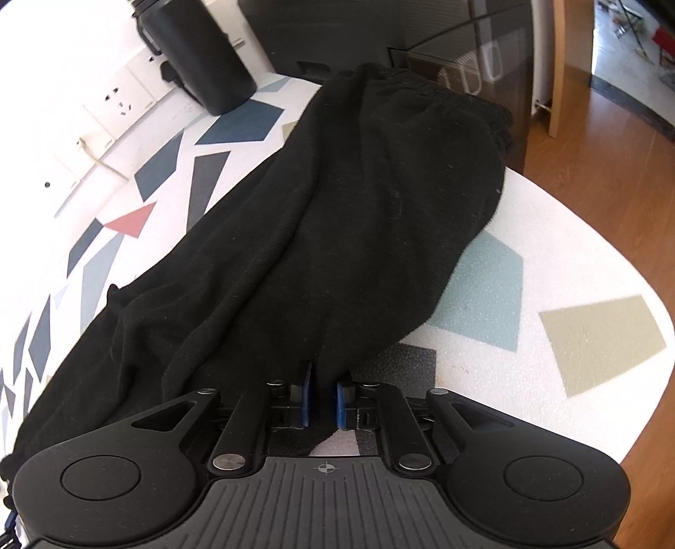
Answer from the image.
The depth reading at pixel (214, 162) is 31.7 cm.
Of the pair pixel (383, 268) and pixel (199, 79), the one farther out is pixel (199, 79).
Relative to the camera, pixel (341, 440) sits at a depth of 13.0 cm.
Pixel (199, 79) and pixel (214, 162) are 13.9 cm apart.
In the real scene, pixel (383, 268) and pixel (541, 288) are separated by 9.5 cm, point to point.
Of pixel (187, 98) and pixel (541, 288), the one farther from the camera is pixel (187, 98).
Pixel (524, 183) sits 17.4 cm from the camera.
